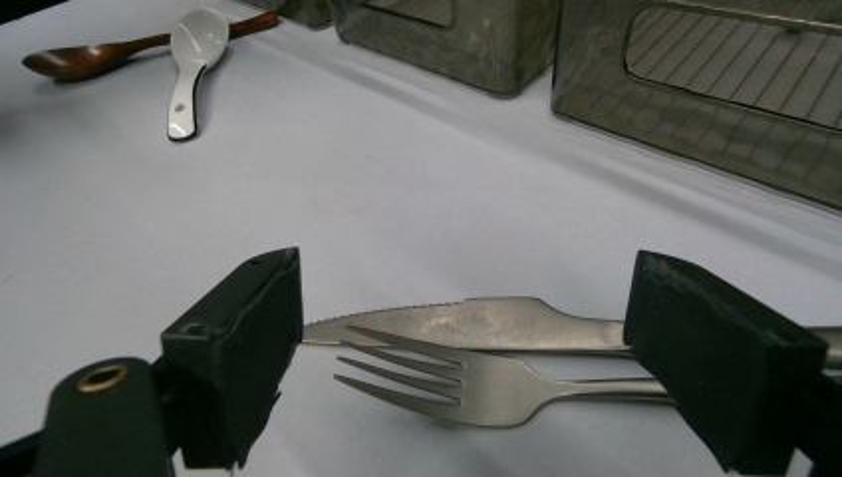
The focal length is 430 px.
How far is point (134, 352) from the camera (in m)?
0.163
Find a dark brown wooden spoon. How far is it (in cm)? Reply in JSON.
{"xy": [74, 64], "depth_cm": 31.2}
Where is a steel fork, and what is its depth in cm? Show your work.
Location: (495, 392)
Edges: (496, 425), (507, 359)
Apparent span = sqrt((507 - 496)^2 + (425 - 359)^2) = 67 px
Actual span ≈ 2.1 cm
Depth = focal length * actual span / apparent span = 430 * 2.1 / 67 = 13.5 cm
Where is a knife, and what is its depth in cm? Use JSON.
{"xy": [499, 322], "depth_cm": 14.8}
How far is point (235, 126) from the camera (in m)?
0.253
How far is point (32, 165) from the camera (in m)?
0.257
